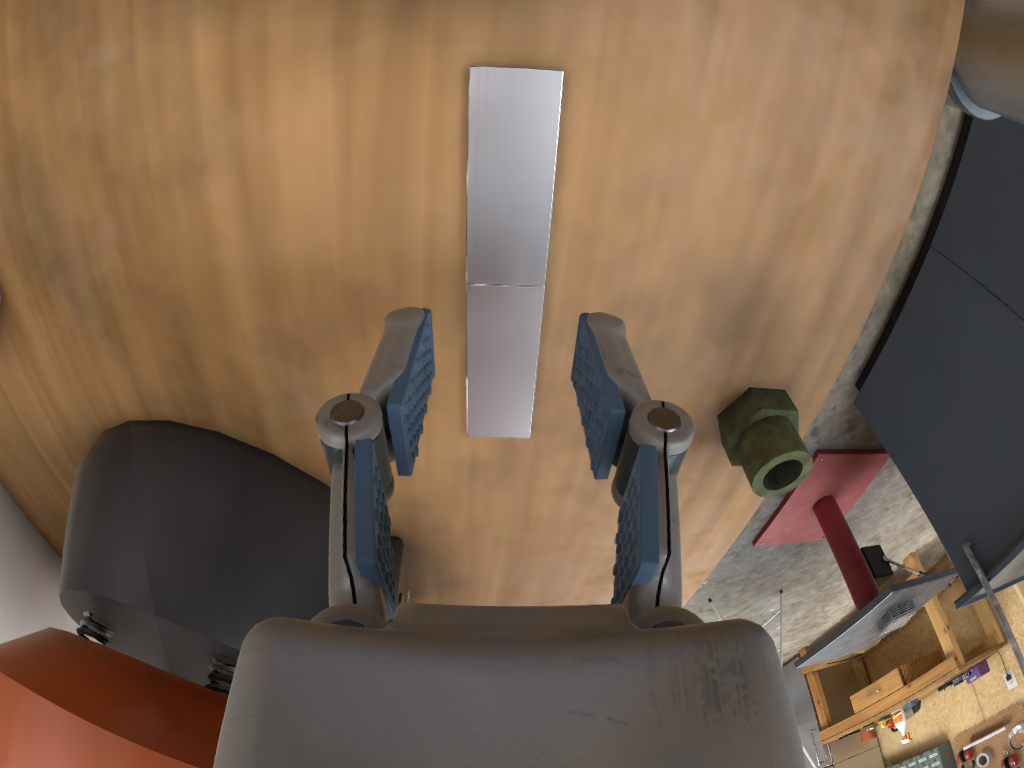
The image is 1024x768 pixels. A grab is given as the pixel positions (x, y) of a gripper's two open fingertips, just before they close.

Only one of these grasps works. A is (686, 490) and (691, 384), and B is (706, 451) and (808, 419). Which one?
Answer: B

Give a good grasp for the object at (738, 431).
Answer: [[704, 458], [811, 395]]

